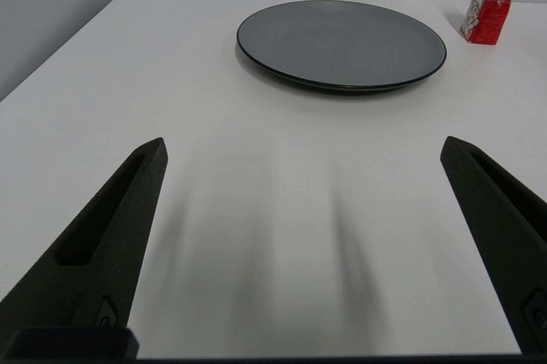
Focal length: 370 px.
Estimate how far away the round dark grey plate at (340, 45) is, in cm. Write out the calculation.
Actual span ≈ 22.3 cm
Edge pixels: (237, 33), (445, 57)
Span in the image = sqrt((445 - 237)^2 + (57 - 33)^2) = 209 px
Distance from the camera = focal length * actual span / span in the image = 370 * 22.3 / 209 = 39.5 cm
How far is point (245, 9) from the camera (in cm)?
51.0
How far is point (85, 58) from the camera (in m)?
0.382
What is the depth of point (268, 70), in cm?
34.2
